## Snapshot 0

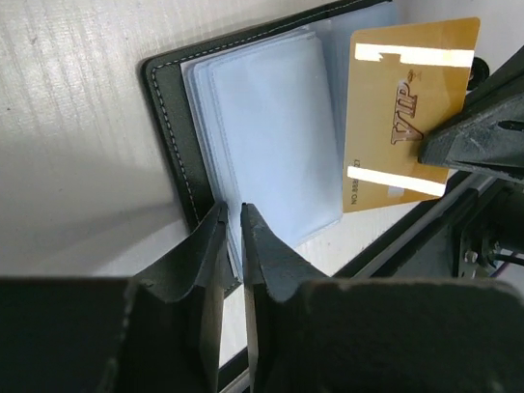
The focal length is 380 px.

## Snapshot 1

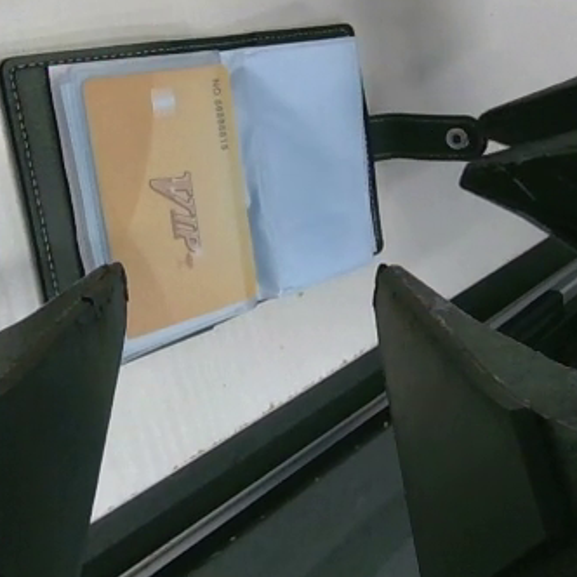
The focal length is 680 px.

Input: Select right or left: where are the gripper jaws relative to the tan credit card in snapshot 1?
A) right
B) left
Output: A
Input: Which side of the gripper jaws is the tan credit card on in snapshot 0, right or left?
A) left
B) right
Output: B
